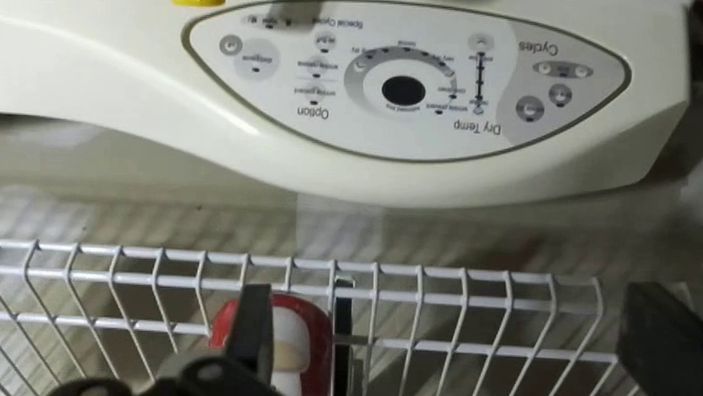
Tell me the distance from the viewpoint to the surface at (525, 51).
21.3 inches

Estimate the camera's range to the surface at (258, 162).
20.8 inches

For the log: distance between the surface at (258, 162) and the surface at (525, 51)?
9.3 inches

